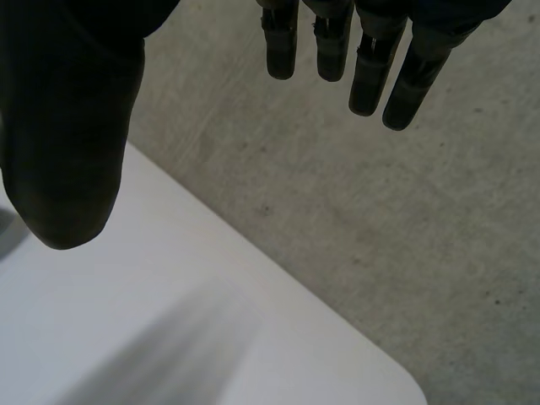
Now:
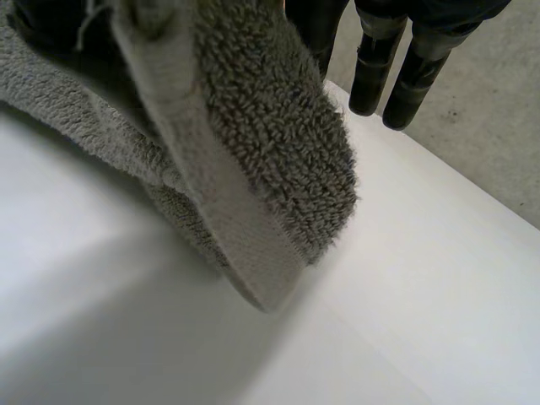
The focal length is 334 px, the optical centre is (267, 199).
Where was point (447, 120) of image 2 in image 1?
[261, 213]
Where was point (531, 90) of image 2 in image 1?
[320, 195]
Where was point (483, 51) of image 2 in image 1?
[284, 158]
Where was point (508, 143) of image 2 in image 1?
[308, 236]
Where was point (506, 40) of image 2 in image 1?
[299, 152]
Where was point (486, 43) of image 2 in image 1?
[286, 152]
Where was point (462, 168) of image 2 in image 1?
[275, 256]
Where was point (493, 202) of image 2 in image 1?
[298, 289]
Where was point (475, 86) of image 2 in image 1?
[280, 186]
